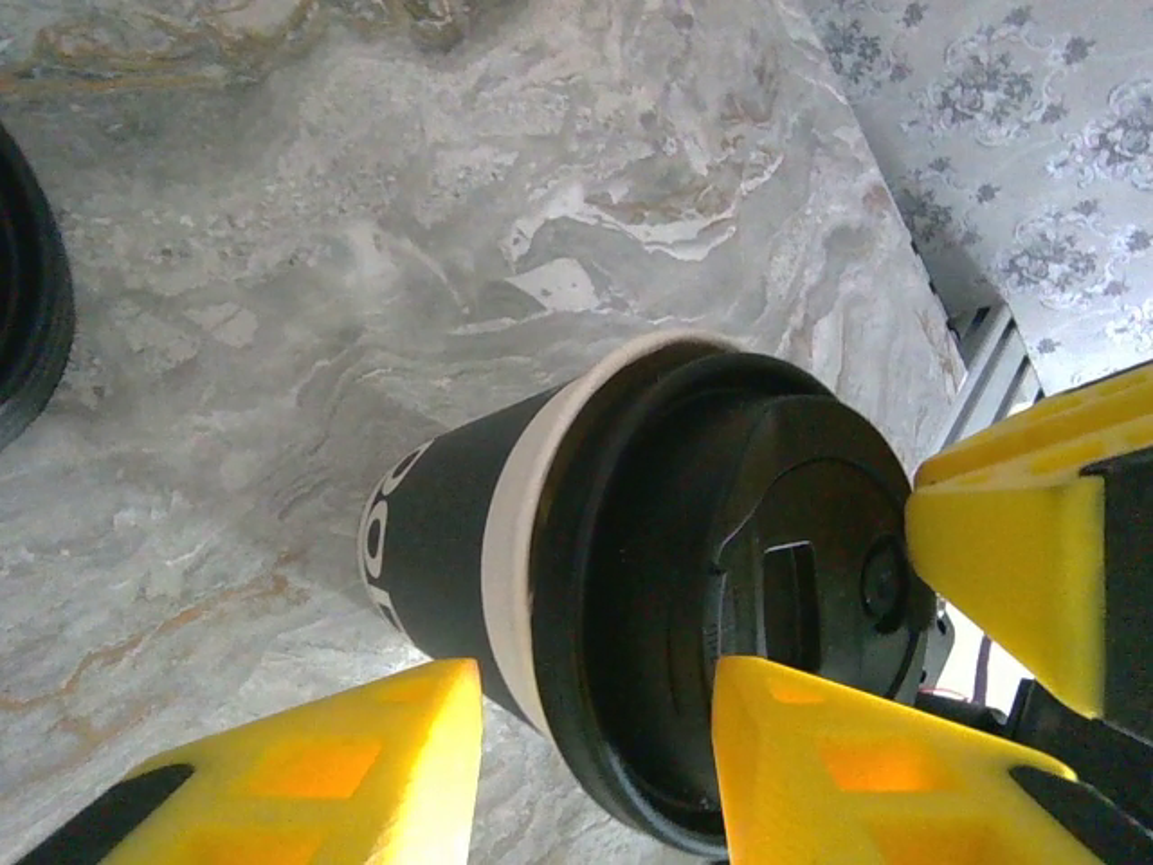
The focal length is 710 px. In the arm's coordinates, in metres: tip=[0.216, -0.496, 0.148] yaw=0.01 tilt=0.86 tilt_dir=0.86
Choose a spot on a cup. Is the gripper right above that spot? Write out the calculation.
Cup: pixel (541, 577)
Going straight down, the gripper lands at: (541, 684)
Gap right in the picture ≈ 0.001 m
Gap up in the picture ≈ 0.016 m
Picture right, in the arm's axes = (cos(yaw), sin(yaw)) = (cos(0.01), sin(0.01)) = (1.000, 0.010)
Picture up, in the arm's axes = (-sin(yaw), cos(yaw)) = (-0.010, 1.000)
Move = gap right × picture right + gap up × picture up = 0.001 × (1.000, 0.010) + 0.016 × (-0.010, 1.000) = (0.001, 0.016) m
New position = tip + move = (0.216, -0.496) + (0.001, 0.016) = (0.217, -0.480) m
Distance to move = √(0.001² + 0.016²) = 0.016 m
Lined up (within 0.02 m)? 0.016 < 0.02, so yes
